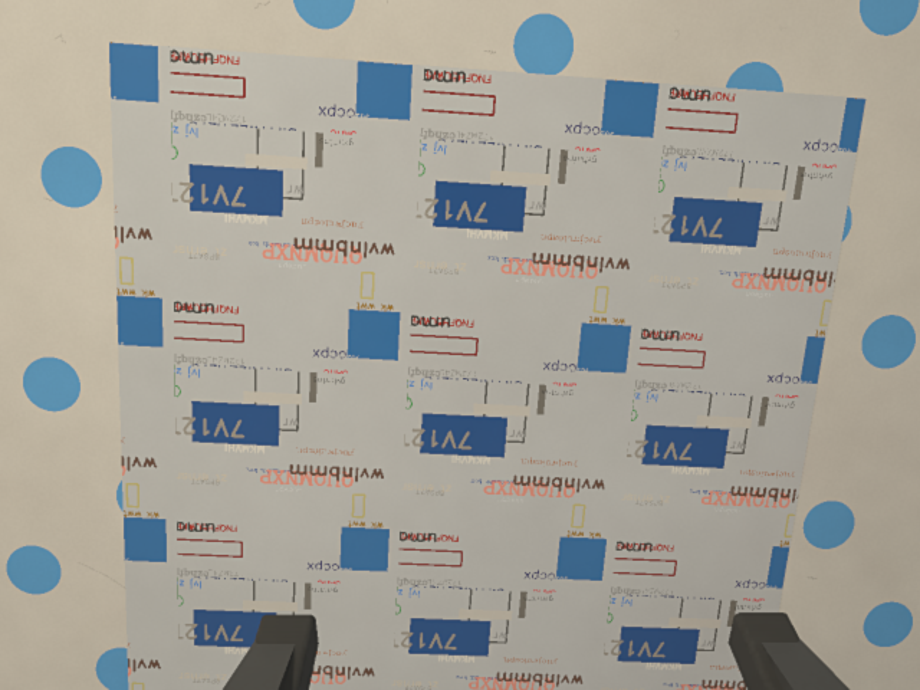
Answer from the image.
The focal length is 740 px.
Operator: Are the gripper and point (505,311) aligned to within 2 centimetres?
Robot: Yes.
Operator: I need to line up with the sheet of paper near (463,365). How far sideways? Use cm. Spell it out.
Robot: Left one centimetre.
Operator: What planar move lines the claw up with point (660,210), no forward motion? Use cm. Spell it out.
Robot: Right five centimetres and up four centimetres.
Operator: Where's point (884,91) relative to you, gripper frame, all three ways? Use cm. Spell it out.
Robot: Right eleven centimetres, up seven centimetres and forward thirteen centimetres.
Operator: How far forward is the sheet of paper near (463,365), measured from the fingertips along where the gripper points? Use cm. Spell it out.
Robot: Eleven centimetres.
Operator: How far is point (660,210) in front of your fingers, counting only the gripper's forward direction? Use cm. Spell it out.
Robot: Twelve centimetres.
